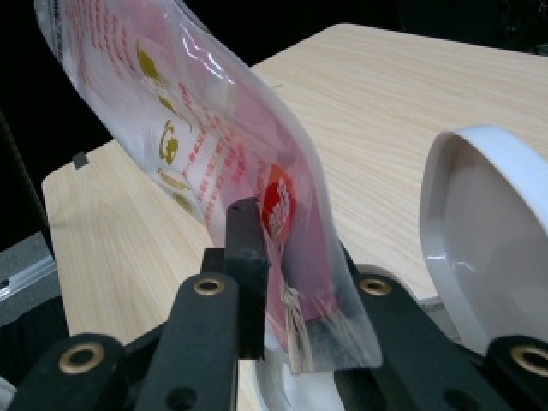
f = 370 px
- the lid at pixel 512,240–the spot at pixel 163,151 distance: 12 cm
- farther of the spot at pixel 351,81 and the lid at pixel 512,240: the spot at pixel 351,81
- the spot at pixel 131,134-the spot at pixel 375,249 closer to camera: the spot at pixel 131,134
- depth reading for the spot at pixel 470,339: 15 cm
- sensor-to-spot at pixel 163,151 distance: 13 cm
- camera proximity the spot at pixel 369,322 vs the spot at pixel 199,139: the spot at pixel 369,322
